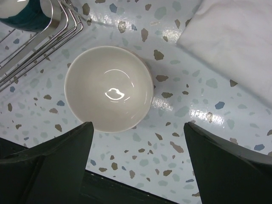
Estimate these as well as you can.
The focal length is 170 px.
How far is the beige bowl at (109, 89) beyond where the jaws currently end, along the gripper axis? 11.6 centimetres
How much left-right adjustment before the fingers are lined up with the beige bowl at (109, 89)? left by 4.9 centimetres
